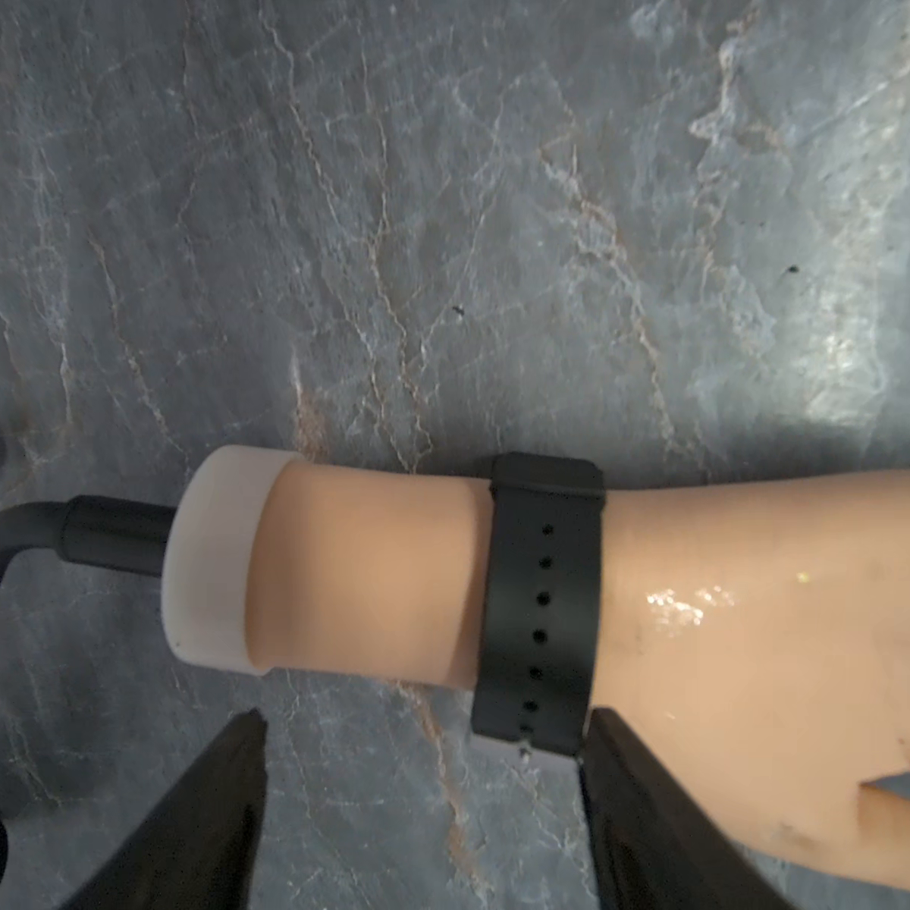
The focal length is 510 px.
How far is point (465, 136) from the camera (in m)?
0.124
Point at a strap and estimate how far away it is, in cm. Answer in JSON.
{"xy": [542, 573], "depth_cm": 9.9}
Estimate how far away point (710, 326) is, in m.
0.122
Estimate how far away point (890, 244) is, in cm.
11.1
